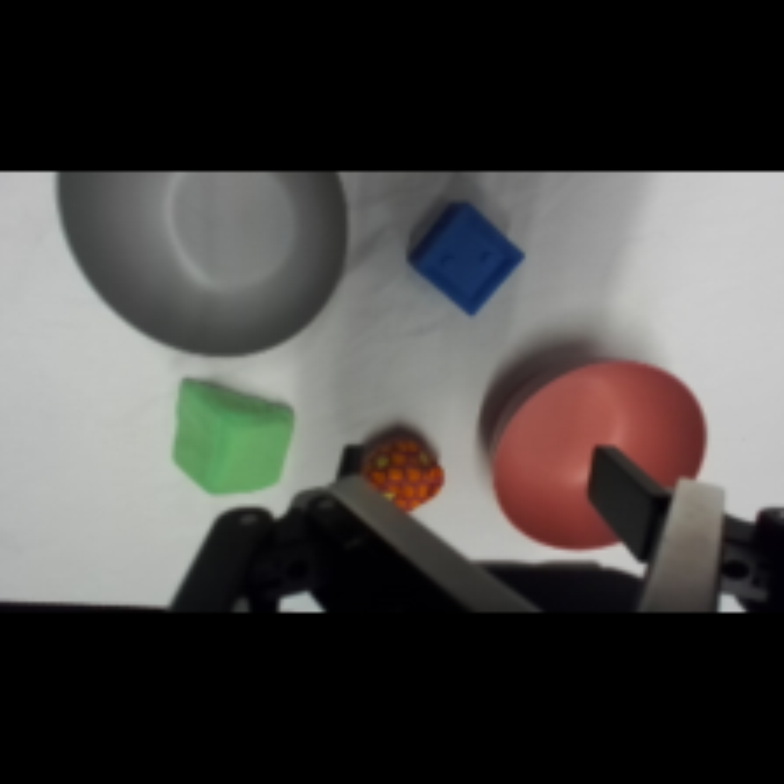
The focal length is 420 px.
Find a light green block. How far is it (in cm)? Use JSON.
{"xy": [232, 435], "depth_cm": 33.6}
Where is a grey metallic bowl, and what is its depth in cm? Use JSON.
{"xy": [201, 253], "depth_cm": 32.7}
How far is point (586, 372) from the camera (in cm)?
37.6
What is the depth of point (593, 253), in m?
0.35
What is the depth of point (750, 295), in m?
0.37
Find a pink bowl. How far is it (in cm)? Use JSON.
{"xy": [551, 446], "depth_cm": 40.4}
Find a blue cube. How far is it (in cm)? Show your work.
Location: (467, 257)
Edges: (438, 284), (488, 226)
Size in the image = √((488 − 438)² + (284 − 226)²) = 77 px
Actual size ≈ 5.1 cm
Distance from the camera = focal length × actual size ÷ size in the image = 420 × 5.1 ÷ 77 = 27.8 cm
